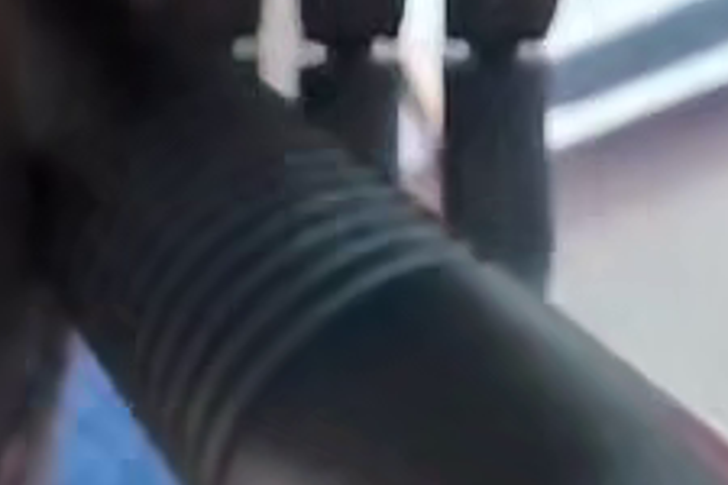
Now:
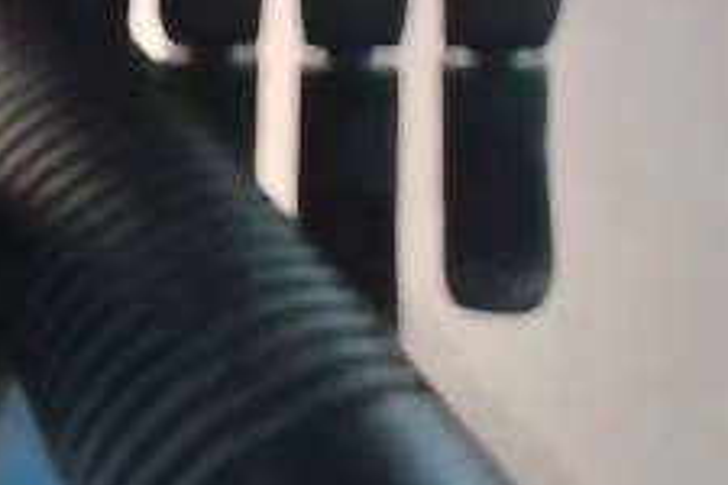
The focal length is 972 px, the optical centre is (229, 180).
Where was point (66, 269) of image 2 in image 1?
moved
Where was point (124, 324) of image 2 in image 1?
moved
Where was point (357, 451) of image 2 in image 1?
on the gripper
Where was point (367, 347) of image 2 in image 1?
on the gripper
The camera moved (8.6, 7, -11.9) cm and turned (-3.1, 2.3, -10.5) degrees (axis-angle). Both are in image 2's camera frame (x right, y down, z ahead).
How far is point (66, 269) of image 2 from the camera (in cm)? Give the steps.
Match in image 1: it moved, so can't triangulate
Depth: about 7.6 cm
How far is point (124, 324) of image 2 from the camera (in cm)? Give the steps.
Match in image 1: it moved, so can't triangulate
Depth: about 7.3 cm
